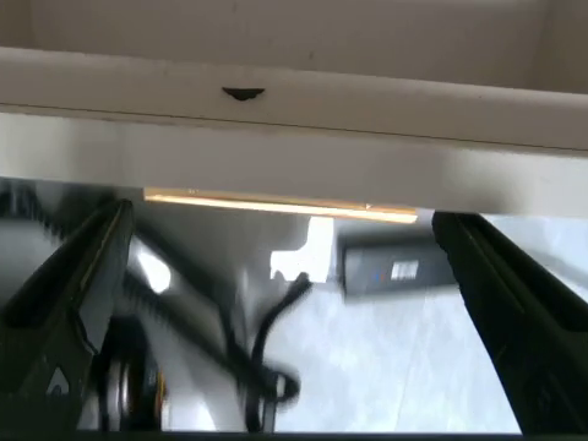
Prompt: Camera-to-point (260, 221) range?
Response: around 70.9 cm

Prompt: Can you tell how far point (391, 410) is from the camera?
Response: around 89.0 cm

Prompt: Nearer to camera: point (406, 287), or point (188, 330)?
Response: point (188, 330)

